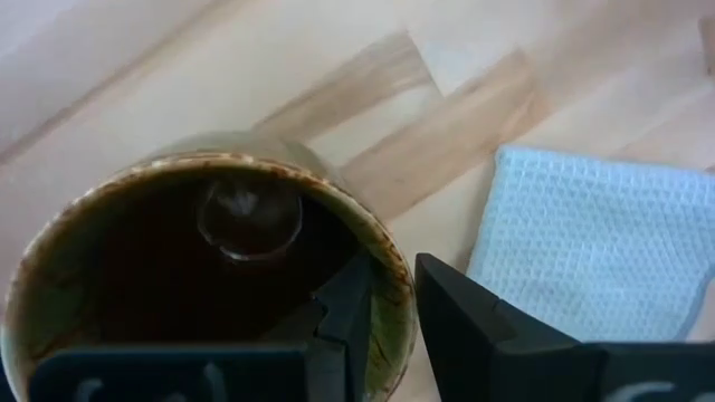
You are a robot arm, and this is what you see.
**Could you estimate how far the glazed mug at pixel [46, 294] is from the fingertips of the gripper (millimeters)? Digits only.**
90

